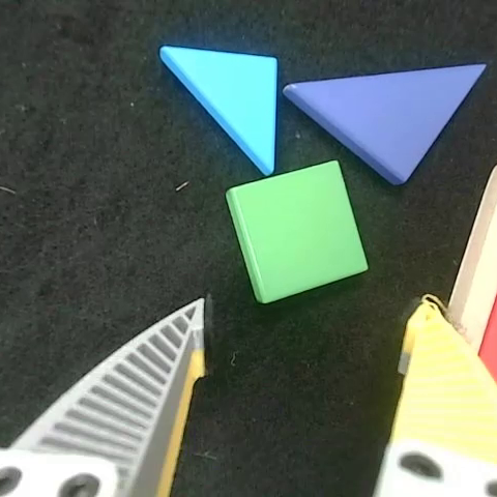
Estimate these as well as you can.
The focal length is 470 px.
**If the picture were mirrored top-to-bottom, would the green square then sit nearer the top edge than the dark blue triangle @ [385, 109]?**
yes

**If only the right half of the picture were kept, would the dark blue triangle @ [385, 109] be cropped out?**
no

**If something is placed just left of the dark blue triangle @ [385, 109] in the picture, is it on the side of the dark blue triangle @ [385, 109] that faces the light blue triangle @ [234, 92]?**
yes

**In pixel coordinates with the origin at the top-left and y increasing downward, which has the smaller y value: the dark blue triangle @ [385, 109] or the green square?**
the dark blue triangle

